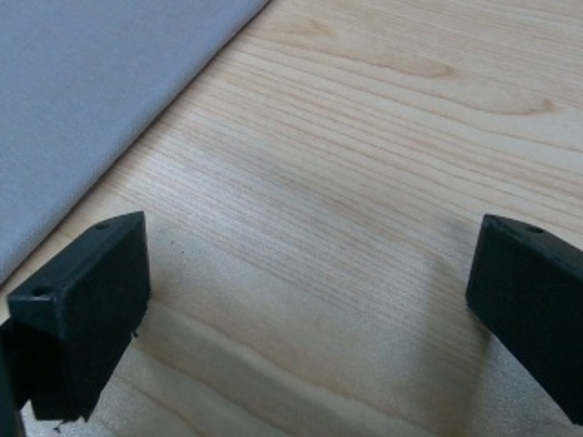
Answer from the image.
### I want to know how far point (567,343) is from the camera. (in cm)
6.7 cm, roughly.

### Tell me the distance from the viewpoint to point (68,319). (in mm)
Around 58 mm.

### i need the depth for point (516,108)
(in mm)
Somewhere near 133 mm.

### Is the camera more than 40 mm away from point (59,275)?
yep

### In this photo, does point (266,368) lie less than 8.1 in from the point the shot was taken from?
yep

